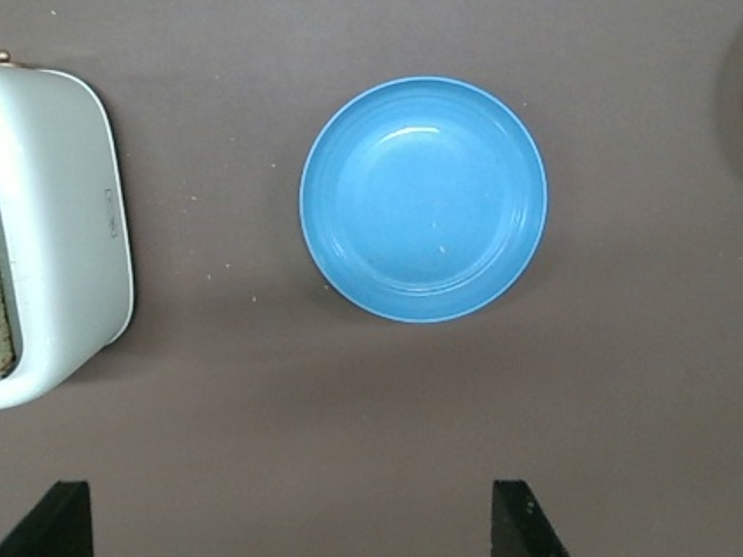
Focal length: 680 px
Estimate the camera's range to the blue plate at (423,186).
22.1 inches.
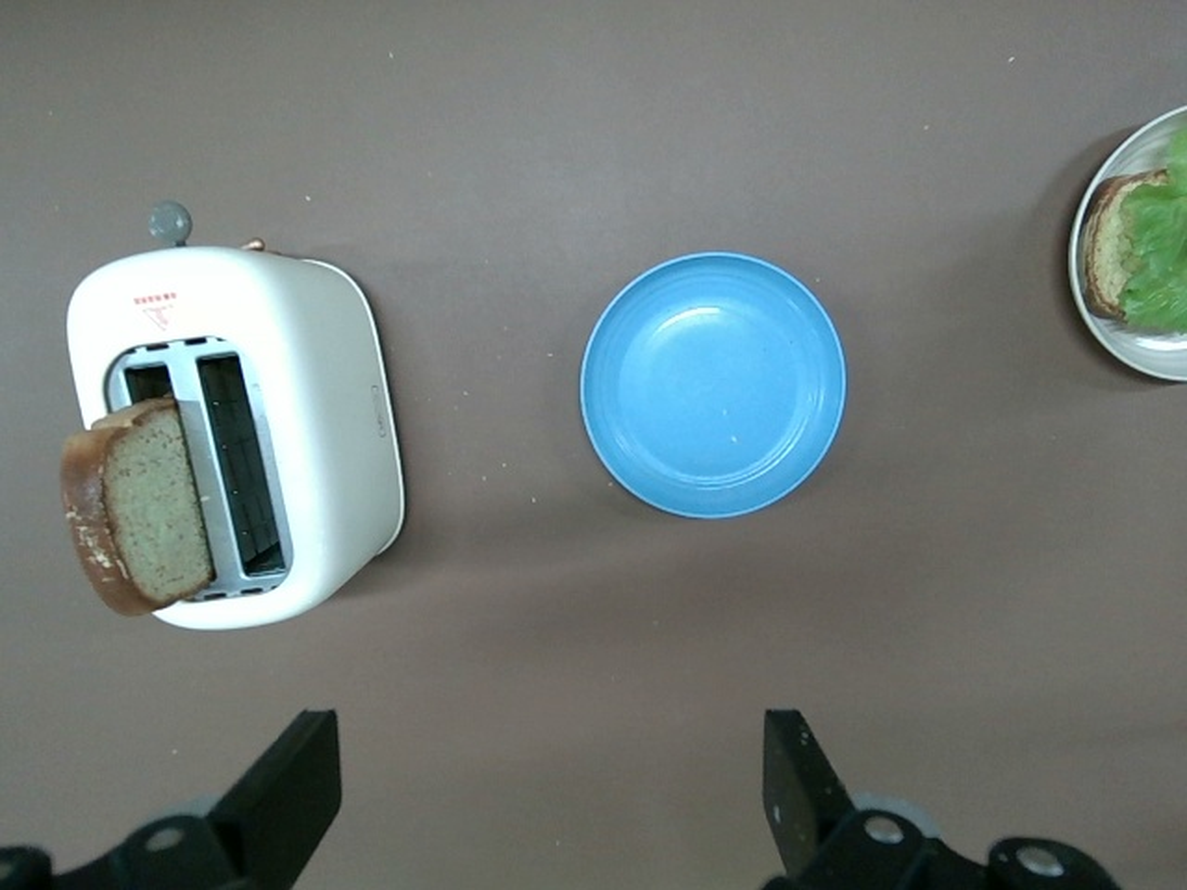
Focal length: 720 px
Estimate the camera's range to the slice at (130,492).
14.0 inches.
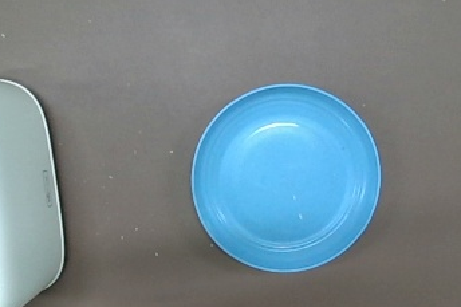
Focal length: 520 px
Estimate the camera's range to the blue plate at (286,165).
22.1 inches.
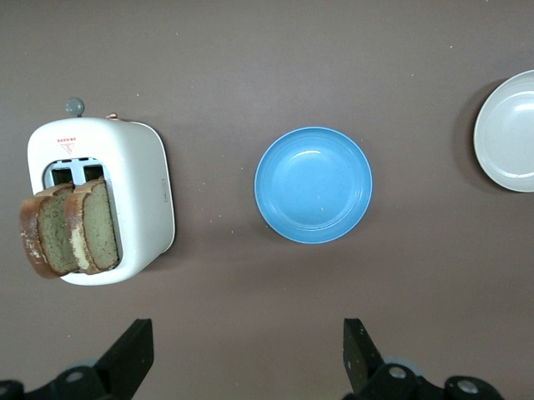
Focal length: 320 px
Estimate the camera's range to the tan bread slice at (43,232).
14.0 inches.
